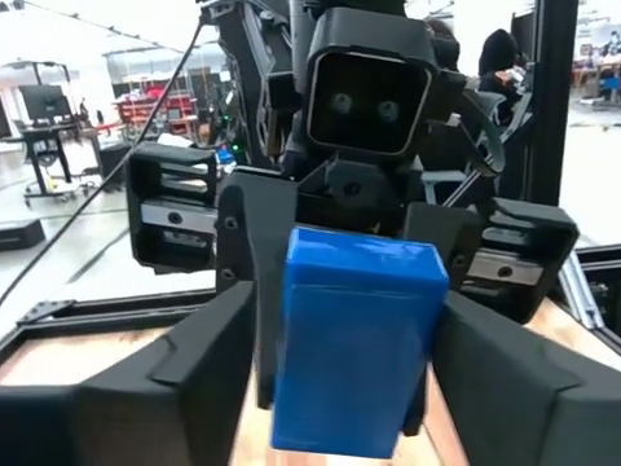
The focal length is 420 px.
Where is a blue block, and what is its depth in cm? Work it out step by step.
Location: (366, 282)
Opposite edges: (283, 337), (428, 355)
Size in pixels = sqrt((428 - 283)**2 + (355 - 337)**2) = 146 px
True size ~ 3.4 cm
Distance = focal length * true size / size in pixels = 420 * 3.4 / 146 = 9.8 cm
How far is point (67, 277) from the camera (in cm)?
309.5
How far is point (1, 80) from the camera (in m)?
4.515
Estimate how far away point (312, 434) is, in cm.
11.1
